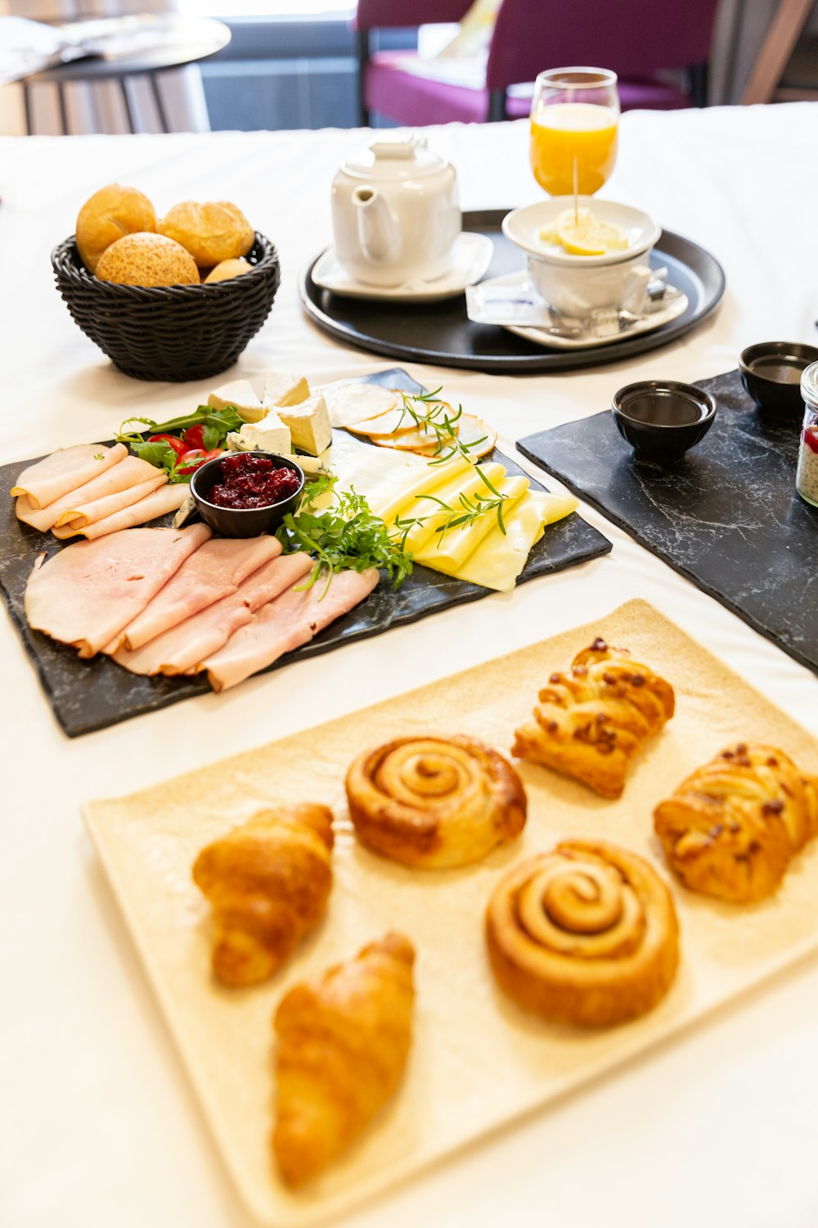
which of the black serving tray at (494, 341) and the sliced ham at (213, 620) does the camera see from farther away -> the black serving tray
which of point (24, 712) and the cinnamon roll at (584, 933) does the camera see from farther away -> point (24, 712)
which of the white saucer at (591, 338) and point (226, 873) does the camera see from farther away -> the white saucer at (591, 338)
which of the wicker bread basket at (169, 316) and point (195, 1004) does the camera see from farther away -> the wicker bread basket at (169, 316)
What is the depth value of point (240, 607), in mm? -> 928 mm
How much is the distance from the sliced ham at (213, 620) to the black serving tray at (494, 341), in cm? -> 40.6 cm
